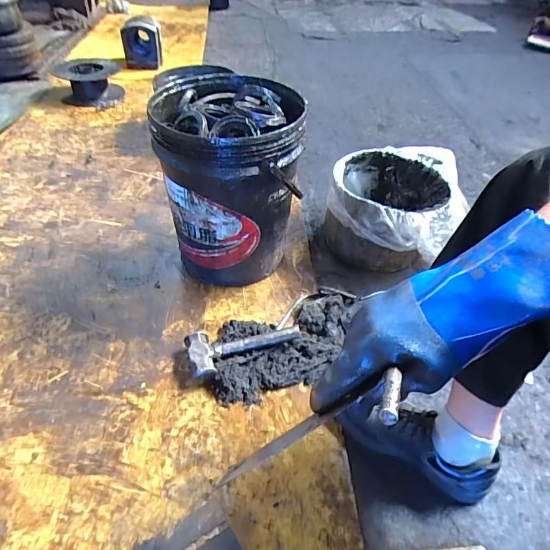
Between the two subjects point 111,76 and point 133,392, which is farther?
point 111,76

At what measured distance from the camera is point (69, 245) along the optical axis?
1.011m

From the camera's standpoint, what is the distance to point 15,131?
1458 mm

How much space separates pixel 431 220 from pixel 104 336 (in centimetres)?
75.3

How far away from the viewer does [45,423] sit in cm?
68.1

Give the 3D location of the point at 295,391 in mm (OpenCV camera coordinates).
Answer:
(40, 222, 736)

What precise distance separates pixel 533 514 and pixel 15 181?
4.991 feet

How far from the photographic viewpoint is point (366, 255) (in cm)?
97.9

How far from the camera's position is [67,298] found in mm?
886

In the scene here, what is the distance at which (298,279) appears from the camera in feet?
3.118

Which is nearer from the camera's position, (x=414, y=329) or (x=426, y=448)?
(x=414, y=329)

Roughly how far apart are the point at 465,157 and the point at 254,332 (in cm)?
125.7

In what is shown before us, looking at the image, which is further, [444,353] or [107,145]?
[107,145]

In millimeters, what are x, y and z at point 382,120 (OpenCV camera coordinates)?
(515, -738, 1859)

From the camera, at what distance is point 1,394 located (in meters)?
0.716

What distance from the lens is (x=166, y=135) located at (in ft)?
2.225

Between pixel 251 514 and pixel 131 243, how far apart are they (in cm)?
71.6

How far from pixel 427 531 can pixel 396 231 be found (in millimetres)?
562

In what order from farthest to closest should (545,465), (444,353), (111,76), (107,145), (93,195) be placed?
(111,76) > (107,145) > (93,195) > (545,465) > (444,353)

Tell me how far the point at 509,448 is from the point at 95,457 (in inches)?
28.34

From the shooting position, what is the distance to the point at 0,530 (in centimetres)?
56.5

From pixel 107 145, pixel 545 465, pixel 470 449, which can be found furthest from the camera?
pixel 107 145

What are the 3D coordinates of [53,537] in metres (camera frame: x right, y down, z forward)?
(-0.325, 0.385, 0.563)
